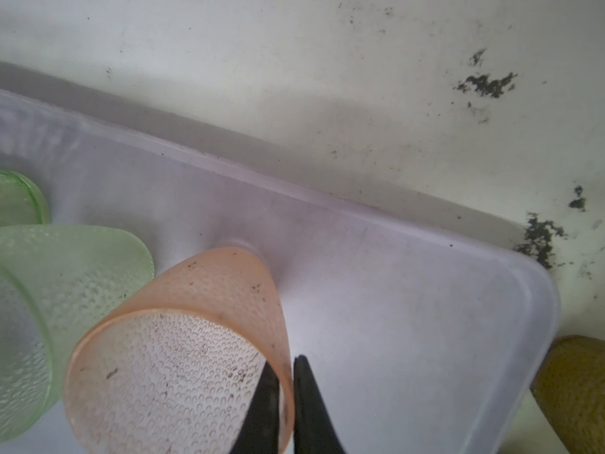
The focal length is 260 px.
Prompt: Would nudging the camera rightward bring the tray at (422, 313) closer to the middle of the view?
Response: yes

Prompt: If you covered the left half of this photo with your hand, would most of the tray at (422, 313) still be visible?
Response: yes

